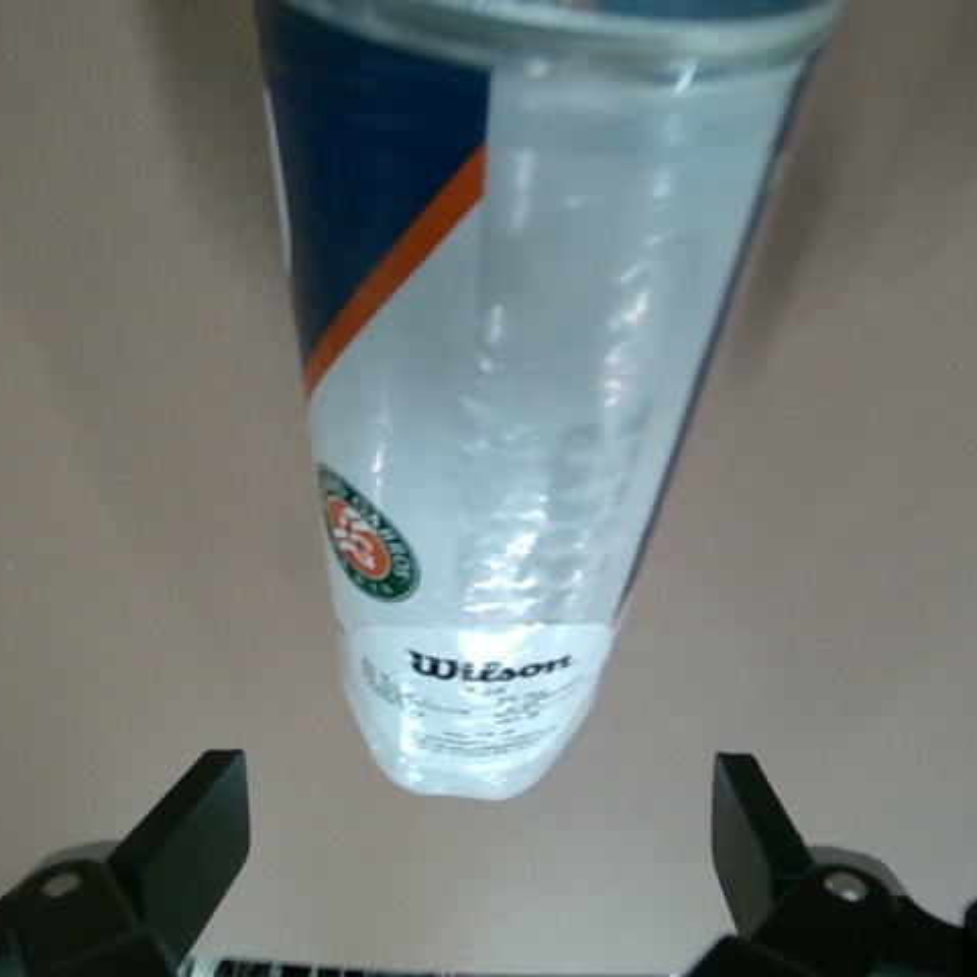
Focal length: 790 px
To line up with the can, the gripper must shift right.
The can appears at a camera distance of 8 centimeters.
